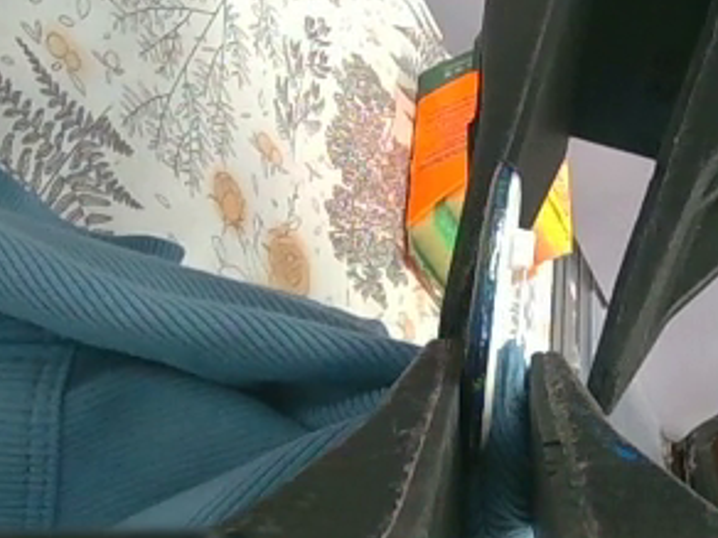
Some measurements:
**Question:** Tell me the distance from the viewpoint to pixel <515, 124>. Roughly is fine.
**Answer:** 6 inches

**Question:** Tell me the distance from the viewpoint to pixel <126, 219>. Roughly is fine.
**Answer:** 12 inches

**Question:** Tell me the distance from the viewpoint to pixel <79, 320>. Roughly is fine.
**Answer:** 7 inches

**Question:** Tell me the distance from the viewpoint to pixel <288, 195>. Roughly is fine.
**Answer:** 16 inches

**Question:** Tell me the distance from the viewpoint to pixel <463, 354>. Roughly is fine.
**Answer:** 5 inches

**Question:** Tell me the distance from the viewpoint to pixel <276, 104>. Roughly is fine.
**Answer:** 17 inches

